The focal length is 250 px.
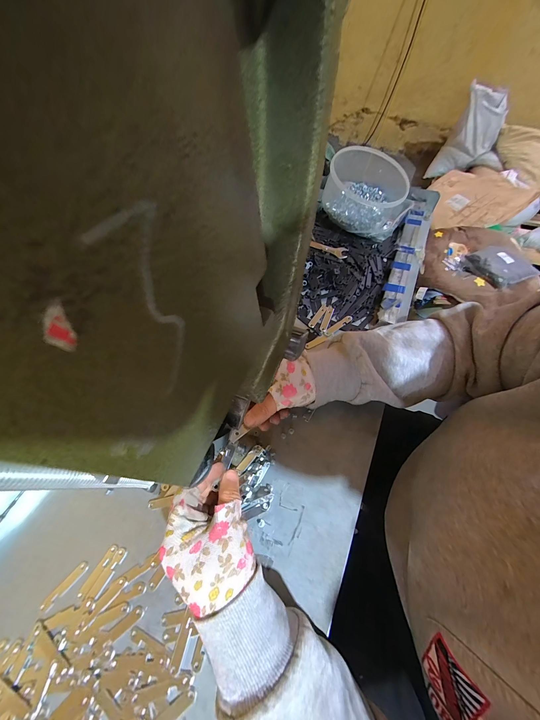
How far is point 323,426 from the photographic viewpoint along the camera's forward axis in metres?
0.342

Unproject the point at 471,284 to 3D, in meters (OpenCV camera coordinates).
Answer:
(0.631, -0.235, 0.797)

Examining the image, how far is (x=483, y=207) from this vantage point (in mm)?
1414

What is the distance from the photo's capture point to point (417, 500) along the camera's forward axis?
0.923 feet

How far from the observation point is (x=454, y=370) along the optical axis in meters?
0.304

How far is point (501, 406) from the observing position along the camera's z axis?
9.59 inches

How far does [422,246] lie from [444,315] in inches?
9.46

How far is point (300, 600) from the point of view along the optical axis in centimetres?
26.0

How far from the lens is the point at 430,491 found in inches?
10.44

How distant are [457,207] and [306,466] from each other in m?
1.888

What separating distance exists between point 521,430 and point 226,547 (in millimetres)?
278

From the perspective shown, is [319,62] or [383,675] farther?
[383,675]

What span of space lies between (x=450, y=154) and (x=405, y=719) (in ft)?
7.937

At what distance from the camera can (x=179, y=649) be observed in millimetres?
247

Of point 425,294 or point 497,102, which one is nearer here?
point 425,294

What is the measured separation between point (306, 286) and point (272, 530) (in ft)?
1.207

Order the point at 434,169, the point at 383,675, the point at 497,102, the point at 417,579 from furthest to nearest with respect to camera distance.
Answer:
the point at 434,169 → the point at 497,102 → the point at 383,675 → the point at 417,579

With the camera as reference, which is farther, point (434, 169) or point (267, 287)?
point (434, 169)

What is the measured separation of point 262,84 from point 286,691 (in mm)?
341

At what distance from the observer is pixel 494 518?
0.203 metres

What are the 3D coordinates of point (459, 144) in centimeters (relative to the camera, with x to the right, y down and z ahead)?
(116.2, -132.0, 155.7)

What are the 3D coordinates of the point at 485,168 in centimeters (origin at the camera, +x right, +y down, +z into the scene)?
(132.5, -118.2, 156.5)

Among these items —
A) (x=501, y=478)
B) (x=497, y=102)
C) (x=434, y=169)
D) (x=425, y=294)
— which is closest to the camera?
(x=501, y=478)
